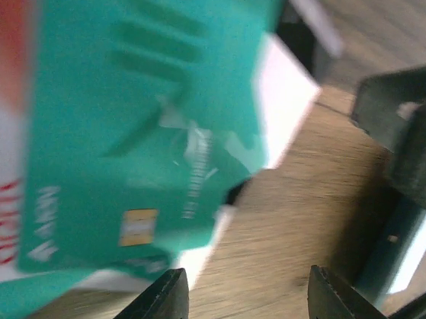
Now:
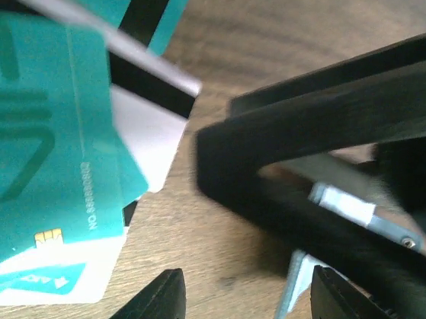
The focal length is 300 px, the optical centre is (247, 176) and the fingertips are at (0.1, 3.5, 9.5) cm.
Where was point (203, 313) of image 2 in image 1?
[272, 313]
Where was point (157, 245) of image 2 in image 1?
[253, 233]
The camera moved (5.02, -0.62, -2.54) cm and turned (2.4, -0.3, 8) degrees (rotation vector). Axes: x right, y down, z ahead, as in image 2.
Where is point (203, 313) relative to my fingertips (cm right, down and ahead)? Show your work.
Same point in image 1: (272, 313)
Lens distortion: small
With the camera's turn undone = (272, 313) rotated by (-2.4, 0.3, -8) degrees = (294, 323)
Shift in x = 294 - 203 = 91 px
Pixels from centre = 294 - 247 = 47 px
Depth = (focal length × move right - pixels from centre × move ahead) / shift = (300 × 5.02 - 47 × (-2.54)) / 91 = (1506 - (-119.38)) / 91 = 1625.38 / 91 = 17.9 cm
Right of the camera = (x - centre x) × depth / focal length = (203 - 247) × 17.9 / 300 = -2.6 cm
Down from the camera = (y - centre y) × depth / focal length = (313 - 176) × 17.9 / 300 = 8.2 cm
From the fingertips = (right, down, depth) - fingertips = (-2.6, 8.2, 17.9) - (0.1, 3.5, 9.5) = (-2.7, 4.7, 8.4) cm
Between the fingers? no
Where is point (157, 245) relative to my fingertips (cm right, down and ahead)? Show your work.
Same point in image 1: (253, 233)
Lens distortion: small
With the camera's turn undone = (253, 233) rotated by (-2.4, 0.3, -8) degrees = (263, 245)
Shift in x = 263 - 157 = 106 px
Pixels from centre = 263 - 247 = 16 px
Depth = (focal length × move right - pixels from centre × move ahead) / shift = (300 × 5.02 - 16 × (-2.54)) / 106 = (1506 - (-40.64)) / 106 = 1546.64 / 106 = 14.6 cm
Right of the camera = (x - centre x) × depth / focal length = (157 - 247) × 14.6 / 300 = -4.4 cm
Down from the camera = (y - centre y) × depth / focal length = (245 - 176) × 14.6 / 300 = 3.4 cm
From the fingertips = (right, down, depth) - fingertips = (-4.4, 3.4, 14.6) - (0.1, 3.5, 9.5) = (-4.5, -0.1, 5.1) cm
Between the fingers? no
